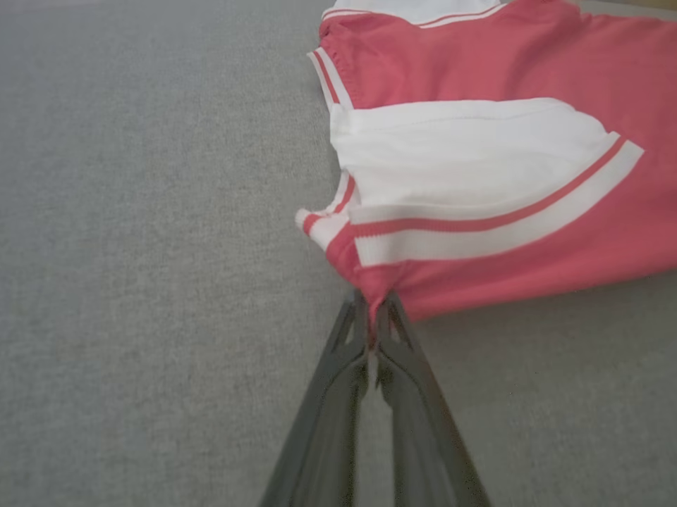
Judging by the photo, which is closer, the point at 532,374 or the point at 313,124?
the point at 532,374

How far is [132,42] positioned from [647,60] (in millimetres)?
381

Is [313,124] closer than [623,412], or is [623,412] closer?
[623,412]

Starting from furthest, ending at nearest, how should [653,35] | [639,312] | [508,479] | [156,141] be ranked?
[653,35]
[156,141]
[639,312]
[508,479]

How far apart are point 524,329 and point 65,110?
26.7cm

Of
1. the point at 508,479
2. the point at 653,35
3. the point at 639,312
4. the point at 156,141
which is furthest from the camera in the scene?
the point at 653,35

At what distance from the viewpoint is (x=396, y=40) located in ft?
0.728

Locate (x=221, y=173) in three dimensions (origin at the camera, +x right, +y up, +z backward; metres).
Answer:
(-0.057, 0.039, -0.176)

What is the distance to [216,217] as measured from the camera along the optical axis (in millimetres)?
162

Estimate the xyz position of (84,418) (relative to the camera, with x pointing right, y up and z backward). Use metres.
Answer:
(-0.088, -0.058, -0.122)

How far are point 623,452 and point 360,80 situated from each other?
8.89 inches

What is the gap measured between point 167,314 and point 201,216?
47 millimetres

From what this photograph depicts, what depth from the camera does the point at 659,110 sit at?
204mm

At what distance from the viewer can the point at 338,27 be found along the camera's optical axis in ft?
0.762

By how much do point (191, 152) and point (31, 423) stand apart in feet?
0.429

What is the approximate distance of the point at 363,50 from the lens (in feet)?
0.730

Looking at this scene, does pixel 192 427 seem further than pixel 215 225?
No

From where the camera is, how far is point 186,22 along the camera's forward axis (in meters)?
0.268

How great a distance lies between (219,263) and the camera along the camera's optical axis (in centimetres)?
15.0

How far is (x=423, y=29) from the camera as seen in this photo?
23.4 centimetres

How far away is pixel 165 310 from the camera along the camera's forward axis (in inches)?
5.51

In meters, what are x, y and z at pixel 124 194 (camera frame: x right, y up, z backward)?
(-0.100, 0.027, -0.169)

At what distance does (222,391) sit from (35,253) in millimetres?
104
